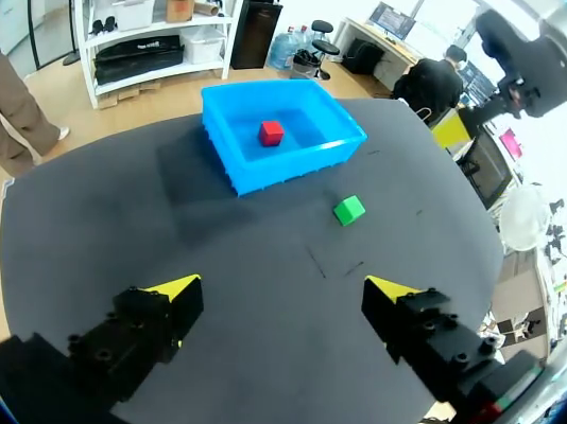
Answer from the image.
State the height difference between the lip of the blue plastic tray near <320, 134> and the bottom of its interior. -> approx. 7 centimetres
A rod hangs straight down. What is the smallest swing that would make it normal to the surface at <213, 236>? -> approx. 0 deg
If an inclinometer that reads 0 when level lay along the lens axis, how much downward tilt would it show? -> approx. 58 deg
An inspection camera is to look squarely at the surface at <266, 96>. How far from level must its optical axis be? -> approx. 5 deg
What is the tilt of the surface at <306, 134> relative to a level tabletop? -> approx. 1 deg
